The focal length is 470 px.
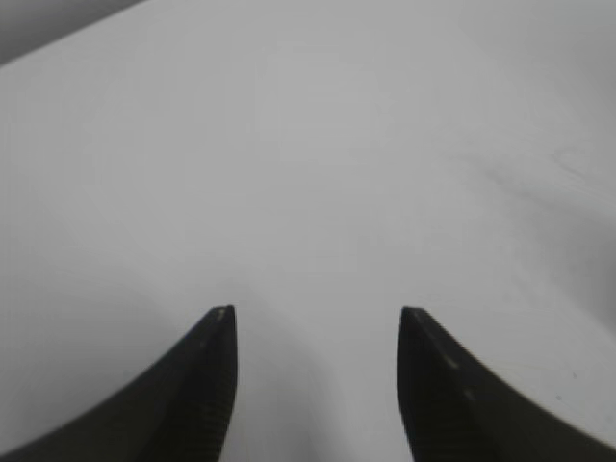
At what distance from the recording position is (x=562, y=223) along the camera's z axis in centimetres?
24.7

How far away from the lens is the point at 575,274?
0.761 feet

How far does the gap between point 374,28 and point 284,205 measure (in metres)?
0.16

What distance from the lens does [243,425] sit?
0.18 m

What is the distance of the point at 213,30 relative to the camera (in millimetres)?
291

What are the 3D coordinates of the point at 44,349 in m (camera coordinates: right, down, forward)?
(-0.102, 0.052, 0.186)

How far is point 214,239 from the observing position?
21.6 centimetres

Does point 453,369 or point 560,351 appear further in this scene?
point 560,351

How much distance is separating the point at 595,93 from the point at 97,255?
0.992 ft

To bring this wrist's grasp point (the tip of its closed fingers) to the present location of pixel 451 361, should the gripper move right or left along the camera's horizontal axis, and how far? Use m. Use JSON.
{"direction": "right", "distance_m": 0.025}

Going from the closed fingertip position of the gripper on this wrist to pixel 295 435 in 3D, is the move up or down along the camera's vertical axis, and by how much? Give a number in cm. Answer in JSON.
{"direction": "down", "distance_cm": 5.1}

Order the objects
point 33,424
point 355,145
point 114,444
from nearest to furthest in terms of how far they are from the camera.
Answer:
point 114,444
point 33,424
point 355,145

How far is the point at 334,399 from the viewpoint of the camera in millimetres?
186

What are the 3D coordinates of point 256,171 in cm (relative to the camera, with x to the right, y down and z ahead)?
(-2.6, -2.2, 23.9)

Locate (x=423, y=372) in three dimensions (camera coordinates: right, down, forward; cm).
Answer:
(2.3, 3.2, 9.6)

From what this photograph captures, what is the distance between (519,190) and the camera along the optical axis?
0.26 meters

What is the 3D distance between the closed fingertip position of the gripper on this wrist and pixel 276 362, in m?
0.08

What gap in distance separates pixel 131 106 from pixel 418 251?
167 millimetres

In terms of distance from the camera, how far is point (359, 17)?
0.32 metres

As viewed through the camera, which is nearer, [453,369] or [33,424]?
[453,369]

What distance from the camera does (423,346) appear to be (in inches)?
3.76

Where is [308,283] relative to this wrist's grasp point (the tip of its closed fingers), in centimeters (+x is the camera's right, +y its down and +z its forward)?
(-0.2, -0.1, 9.1)

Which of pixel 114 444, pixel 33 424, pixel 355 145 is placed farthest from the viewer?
pixel 355 145

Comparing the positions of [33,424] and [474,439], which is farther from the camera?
[33,424]

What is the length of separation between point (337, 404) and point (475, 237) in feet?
0.37

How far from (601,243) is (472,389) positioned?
20.1cm

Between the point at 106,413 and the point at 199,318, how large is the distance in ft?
0.42
